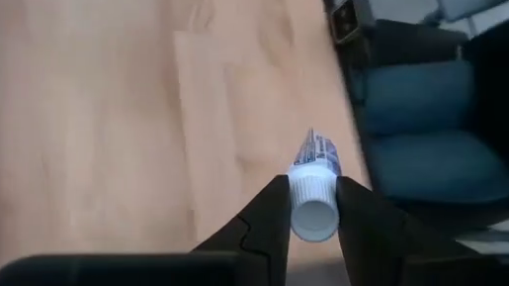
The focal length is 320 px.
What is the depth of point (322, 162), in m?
0.113
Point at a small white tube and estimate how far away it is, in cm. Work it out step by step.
Position in the image: (313, 173)
Opposite edges: (290, 185), (335, 185)
Size in pixels = 335 - 290 = 45 px
Actual size: about 1.5 cm
Depth = focal length * actual size / size in pixels = 320 * 1.5 / 45 = 10.7 cm
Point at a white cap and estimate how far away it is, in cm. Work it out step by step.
Position in the image: (313, 197)
Opposite edges: (314, 175), (314, 240)
Size in pixels = 240 - 175 = 65 px
Actual size: about 2.0 cm
Depth = focal length * actual size / size in pixels = 320 * 2.0 / 65 = 9.8 cm
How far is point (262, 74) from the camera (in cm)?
34.7
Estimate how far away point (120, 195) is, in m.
0.258
